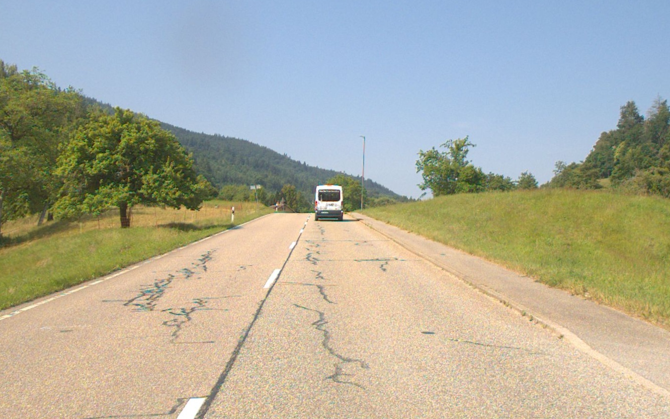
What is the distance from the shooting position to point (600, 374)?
7525 mm

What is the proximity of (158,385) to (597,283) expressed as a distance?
29.3ft

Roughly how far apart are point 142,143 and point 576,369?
119ft

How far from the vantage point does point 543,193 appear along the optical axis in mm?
34142

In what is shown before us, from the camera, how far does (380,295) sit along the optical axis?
1361cm

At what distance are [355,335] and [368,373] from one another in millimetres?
1955

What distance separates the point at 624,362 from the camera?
804 centimetres

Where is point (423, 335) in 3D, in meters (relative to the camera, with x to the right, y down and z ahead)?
(1.06, 1.42, 9.64)

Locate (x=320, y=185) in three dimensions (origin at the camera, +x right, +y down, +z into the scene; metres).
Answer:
(-1.05, -1.59, 57.26)

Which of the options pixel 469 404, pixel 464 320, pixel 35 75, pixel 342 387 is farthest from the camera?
pixel 35 75

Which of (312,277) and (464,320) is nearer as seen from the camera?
(464,320)

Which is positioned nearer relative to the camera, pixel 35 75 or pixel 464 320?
pixel 464 320

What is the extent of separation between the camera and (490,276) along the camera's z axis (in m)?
16.4

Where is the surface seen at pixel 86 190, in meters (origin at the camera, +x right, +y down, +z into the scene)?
(-12.72, -0.92, 41.66)

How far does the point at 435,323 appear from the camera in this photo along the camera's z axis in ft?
34.9

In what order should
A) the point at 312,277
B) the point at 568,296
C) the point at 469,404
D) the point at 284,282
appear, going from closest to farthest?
the point at 469,404 → the point at 568,296 → the point at 284,282 → the point at 312,277

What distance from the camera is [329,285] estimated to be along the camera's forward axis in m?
15.3

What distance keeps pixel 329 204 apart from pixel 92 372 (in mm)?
49518

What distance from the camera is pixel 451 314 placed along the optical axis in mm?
11481

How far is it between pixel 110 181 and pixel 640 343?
36429 mm

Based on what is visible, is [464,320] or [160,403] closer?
[160,403]

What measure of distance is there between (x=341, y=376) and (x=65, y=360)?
10.3 ft

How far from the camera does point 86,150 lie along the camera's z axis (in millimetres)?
41639
